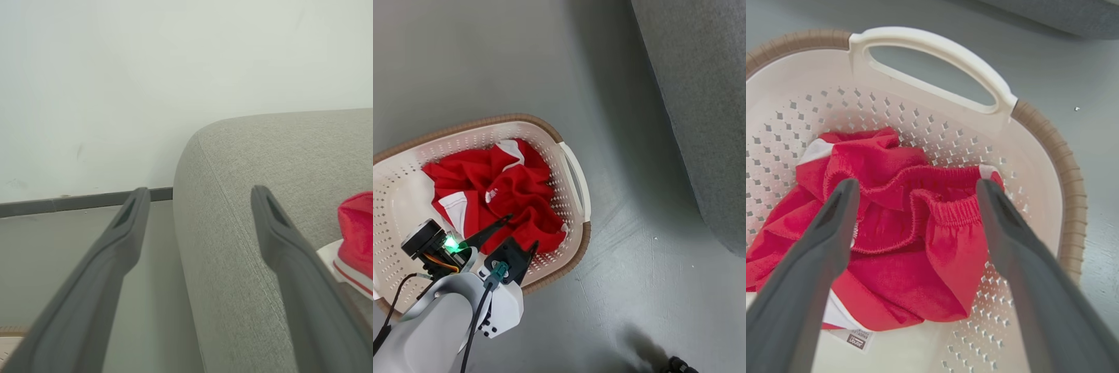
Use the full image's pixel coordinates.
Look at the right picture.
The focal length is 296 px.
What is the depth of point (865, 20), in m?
0.426
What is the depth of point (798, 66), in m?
0.218
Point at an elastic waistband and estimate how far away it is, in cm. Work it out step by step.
Pixel: (925, 211)
Endpoints: (905, 169), (925, 236)
Size in the image = √((925 - 905)² + (236 - 169)²) = 70 px
True size ≈ 5.8 cm
Depth = focal length · true size / size in the image = 296 · 5.8 / 70 = 24.5 cm
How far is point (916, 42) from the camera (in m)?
0.170
